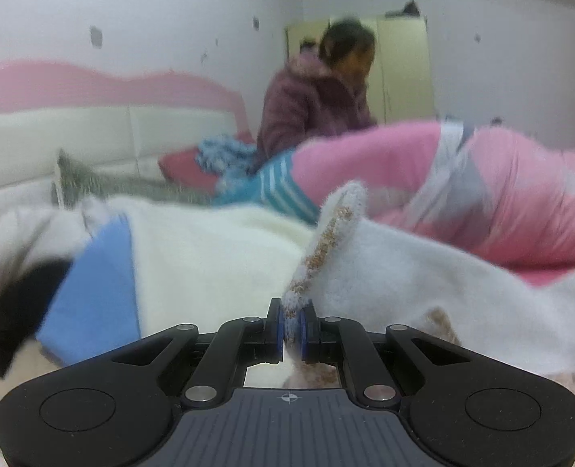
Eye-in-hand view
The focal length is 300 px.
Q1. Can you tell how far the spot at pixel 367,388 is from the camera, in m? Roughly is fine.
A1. Looks like 0.06 m.

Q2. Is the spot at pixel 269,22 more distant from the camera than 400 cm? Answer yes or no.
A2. No.

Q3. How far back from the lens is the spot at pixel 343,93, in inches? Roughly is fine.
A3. About 33 in.

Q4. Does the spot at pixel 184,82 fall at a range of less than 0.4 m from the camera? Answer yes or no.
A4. No.

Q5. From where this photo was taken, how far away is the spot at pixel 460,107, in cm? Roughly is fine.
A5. Around 189 cm.

